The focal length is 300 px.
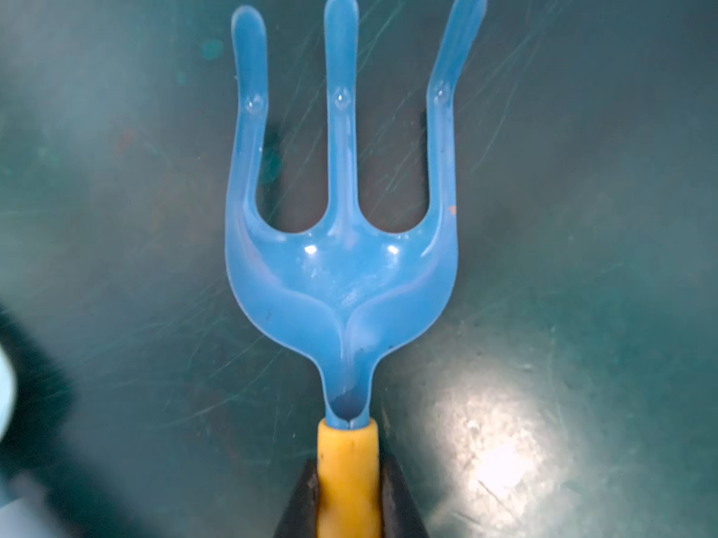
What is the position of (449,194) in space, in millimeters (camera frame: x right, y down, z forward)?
(29, -22, 98)

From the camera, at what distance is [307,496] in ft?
0.235

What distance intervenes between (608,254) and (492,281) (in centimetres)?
3.4

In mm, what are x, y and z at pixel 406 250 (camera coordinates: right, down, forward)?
(15, -5, 96)

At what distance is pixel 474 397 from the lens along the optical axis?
9.4cm

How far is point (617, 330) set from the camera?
9.2 cm

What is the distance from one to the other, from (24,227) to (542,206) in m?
0.183

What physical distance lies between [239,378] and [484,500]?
86 millimetres

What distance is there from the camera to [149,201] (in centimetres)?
10.6

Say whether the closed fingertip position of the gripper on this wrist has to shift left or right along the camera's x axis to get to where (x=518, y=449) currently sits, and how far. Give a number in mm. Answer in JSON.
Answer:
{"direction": "right", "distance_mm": 52}

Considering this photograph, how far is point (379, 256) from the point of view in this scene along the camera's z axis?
0.315 ft

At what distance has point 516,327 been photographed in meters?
0.094

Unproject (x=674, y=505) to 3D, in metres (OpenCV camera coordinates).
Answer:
(0.092, 0.064, 0.088)

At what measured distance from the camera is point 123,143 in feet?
0.356

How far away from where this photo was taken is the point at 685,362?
9.0 centimetres

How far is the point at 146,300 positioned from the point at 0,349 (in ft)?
0.204

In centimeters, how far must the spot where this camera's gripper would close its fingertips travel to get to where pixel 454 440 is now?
3.3

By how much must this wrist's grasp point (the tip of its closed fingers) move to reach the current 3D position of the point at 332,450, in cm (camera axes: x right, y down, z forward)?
(-0.4, -0.9, -1.5)

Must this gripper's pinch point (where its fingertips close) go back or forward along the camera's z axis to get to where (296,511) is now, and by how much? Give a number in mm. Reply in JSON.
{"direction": "back", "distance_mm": 26}

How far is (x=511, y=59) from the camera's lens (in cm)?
9.9

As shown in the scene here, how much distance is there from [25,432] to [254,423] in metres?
0.089

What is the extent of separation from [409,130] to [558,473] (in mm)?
110
